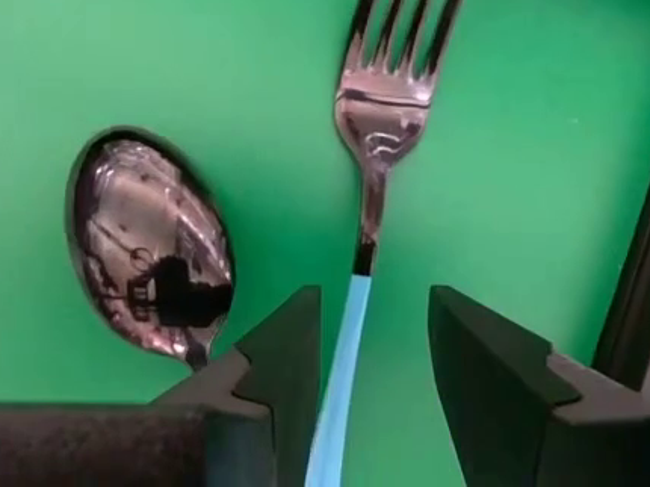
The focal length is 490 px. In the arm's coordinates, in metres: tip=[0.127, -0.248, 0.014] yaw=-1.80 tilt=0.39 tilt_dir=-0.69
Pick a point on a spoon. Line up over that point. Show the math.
Spoon: at (147, 245)
Where the gripper would land: (359, 289)
Error right in the picture ~ -0.049 m
Error up in the picture ~ 0.012 m
Picture right, in the arm's axes = (cos(yaw), sin(yaw)) = (cos(-1.80), sin(-1.80)) = (-0.227, -0.974)
Picture up, in the arm's axes = (-sin(yaw), cos(yaw)) = (0.974, -0.227)
Move = error right * picture right + error up * picture up = -0.049 * (-0.227, -0.974) + 0.012 * (0.974, -0.227) = (0.023, 0.045) m
Target = tip + move = (0.127, -0.248) + (0.023, 0.045) = (0.150, -0.203) m
Distance to move = sqrt(0.023**2 + 0.045**2) = 0.051 m
Lined up before the move (within 0.02 m)? 0.051 >= 0.02, so no
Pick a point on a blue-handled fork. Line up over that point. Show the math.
Blue-handled fork: at (381, 109)
Where the gripper would land: (359, 289)
Error right in the picture ~ 0.006 m
Error up in the picture ~ 0.046 m
Picture right, in the arm's axes = (cos(yaw), sin(yaw)) = (cos(-1.80), sin(-1.80)) = (-0.227, -0.974)
Picture up, in the arm's axes = (-sin(yaw), cos(yaw)) = (0.974, -0.227)
Move = error right * picture right + error up * picture up = 0.006 * (-0.227, -0.974) + 0.046 * (0.974, -0.227) = (0.043, -0.016) m
Target = tip + move = (0.127, -0.248) + (0.043, -0.016) = (0.170, -0.264) m
Distance to move = sqrt(0.043**2 + (-0.016)**2) = 0.046 m
Lined up before the move (within 0.02 m)? 0.046 >= 0.02, so no
